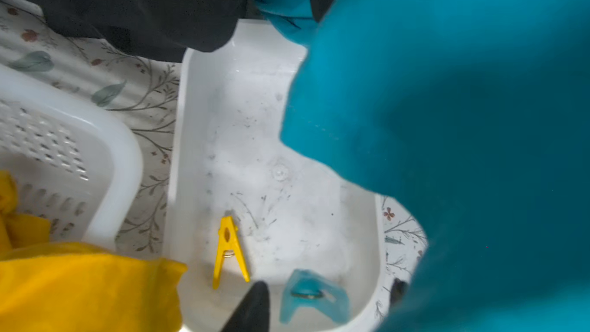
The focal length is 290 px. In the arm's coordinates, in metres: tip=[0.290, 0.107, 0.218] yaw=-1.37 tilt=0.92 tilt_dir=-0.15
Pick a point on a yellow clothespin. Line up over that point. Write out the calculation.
Yellow clothespin: pixel (229, 253)
Going straight down, the gripper lands at: (244, 272)
Offset right in the picture ≈ -0.014 m
Offset up in the picture ≈ 0.014 m
Picture right, in the arm's axes = (cos(yaw), sin(yaw)) = (cos(-1.37), sin(-1.37)) = (0.199, -0.980)
Picture up, in the arm's axes = (-sin(yaw), cos(yaw)) = (0.980, 0.199)
Move = offset right × picture right + offset up × picture up = -0.014 × (0.199, -0.980) + 0.014 × (0.980, 0.199) = (0.011, 0.017) m
Goal = tip + move = (0.290, 0.107) + (0.011, 0.017) = (0.301, 0.124) m
Distance to move = √(0.011² + 0.017²) = 0.02025 m
Already lined up (within 0.02 m)? 0.02025 ≥ 0.02, so no
